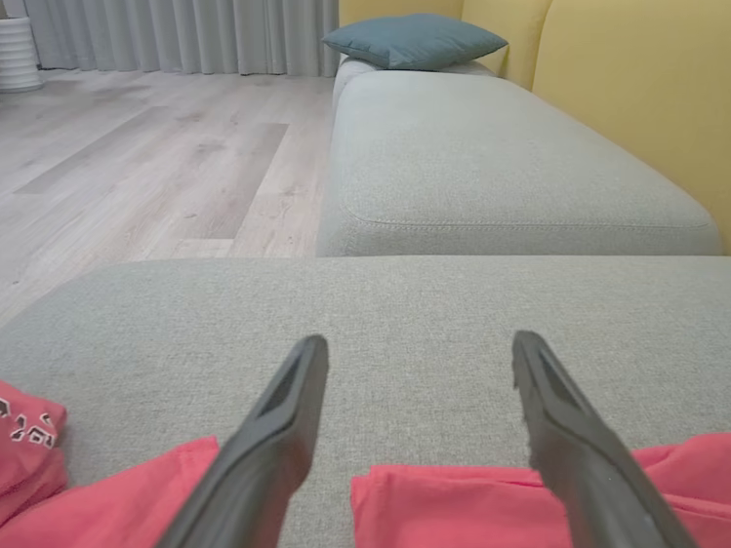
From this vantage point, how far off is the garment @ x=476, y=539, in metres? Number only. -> 0.176
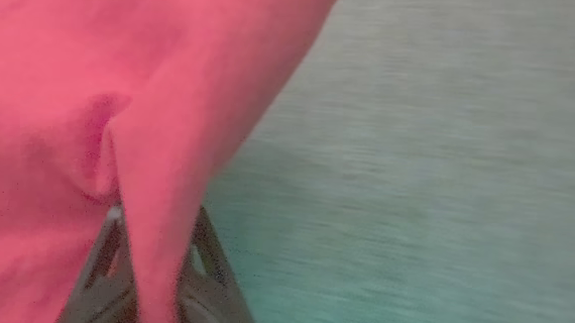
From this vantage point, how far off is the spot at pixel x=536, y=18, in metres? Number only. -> 0.172
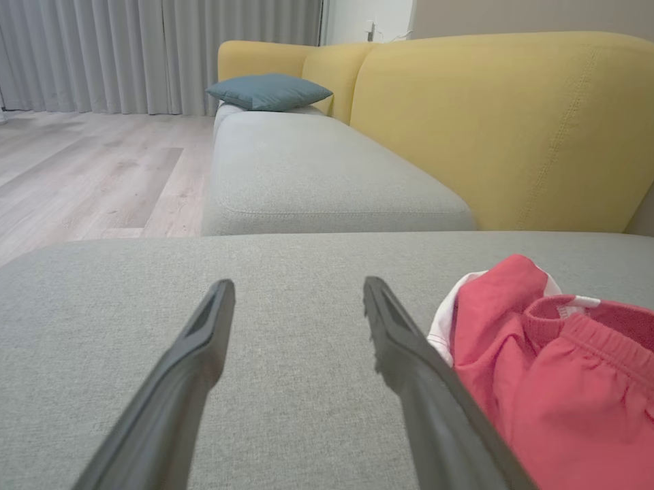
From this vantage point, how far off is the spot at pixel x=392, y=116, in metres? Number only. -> 1.193
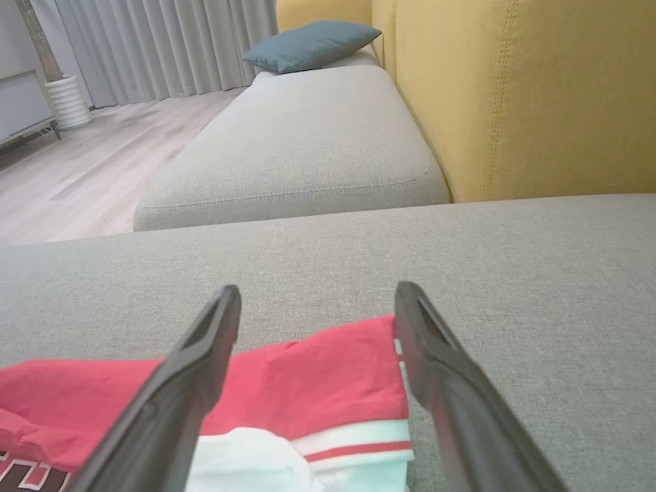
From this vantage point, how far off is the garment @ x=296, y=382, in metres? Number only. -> 0.198
